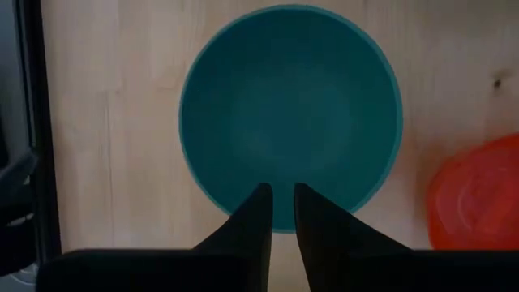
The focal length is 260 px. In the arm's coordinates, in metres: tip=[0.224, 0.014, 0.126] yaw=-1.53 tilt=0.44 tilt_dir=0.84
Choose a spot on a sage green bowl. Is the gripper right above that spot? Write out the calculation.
Sage green bowl: at (290, 113)
Where the gripper would land: (319, 165)
Offset right in the image: about -0.025 m
Offset up in the image: about 0.045 m
Image right, in the arm's axes = (cos(yaw), sin(yaw)) = (cos(-1.53), sin(-1.53)) = (0.041, -0.999)
Image up, in the arm's axes = (-sin(yaw), cos(yaw)) = (0.999, 0.041)
Move = offset right * image right + offset up * image up = -0.025 * (0.041, -0.999) + 0.045 * (0.999, 0.041) = (0.044, 0.027) m
New position = tip + move = (0.224, 0.014) + (0.044, 0.027) = (0.268, 0.041) m
Length of the move = sqrt(0.044^2 + 0.027^2) = 0.052 m
Lined up (within 0.02 m)? 0.052 >= 0.02, so no
